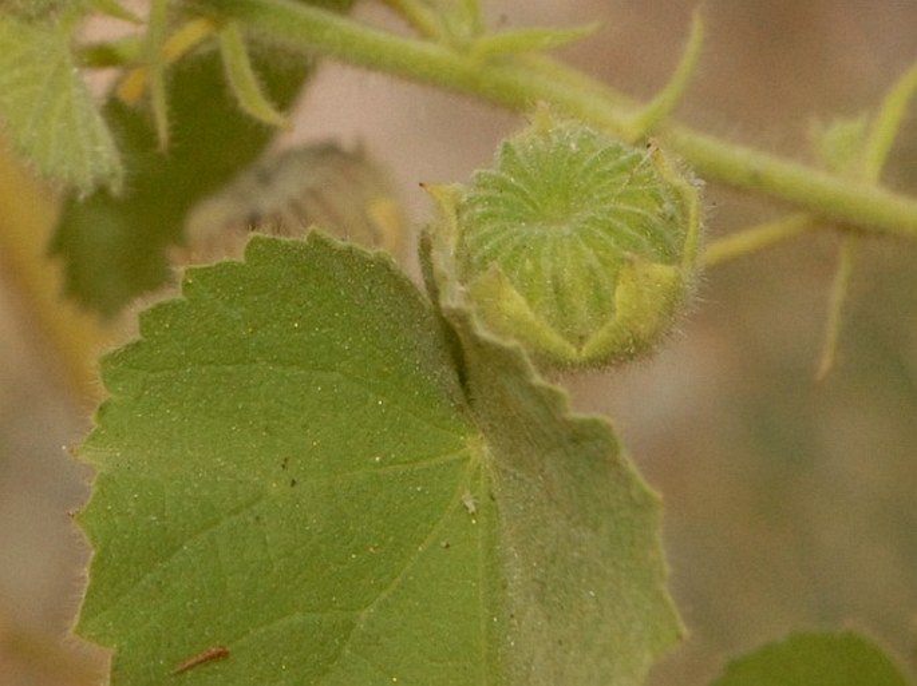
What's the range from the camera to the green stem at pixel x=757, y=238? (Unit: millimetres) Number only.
130
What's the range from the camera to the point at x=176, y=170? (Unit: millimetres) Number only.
151
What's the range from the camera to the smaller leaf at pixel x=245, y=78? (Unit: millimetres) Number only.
122
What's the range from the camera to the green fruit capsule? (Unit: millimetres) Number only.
102
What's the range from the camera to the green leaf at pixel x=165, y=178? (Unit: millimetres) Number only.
152
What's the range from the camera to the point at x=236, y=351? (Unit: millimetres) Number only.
108
